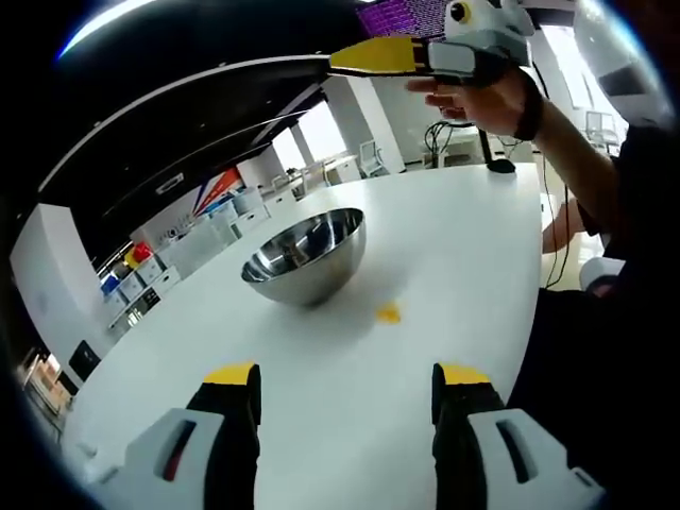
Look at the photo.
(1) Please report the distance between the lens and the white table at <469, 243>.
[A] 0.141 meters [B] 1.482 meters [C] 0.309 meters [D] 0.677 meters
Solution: C
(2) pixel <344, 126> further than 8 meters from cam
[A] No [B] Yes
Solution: A
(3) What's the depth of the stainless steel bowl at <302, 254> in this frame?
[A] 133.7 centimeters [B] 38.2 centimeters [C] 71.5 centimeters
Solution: B
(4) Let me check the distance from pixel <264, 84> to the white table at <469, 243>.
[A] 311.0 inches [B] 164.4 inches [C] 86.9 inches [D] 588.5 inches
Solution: B
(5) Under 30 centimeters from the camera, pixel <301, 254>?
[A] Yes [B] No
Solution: B
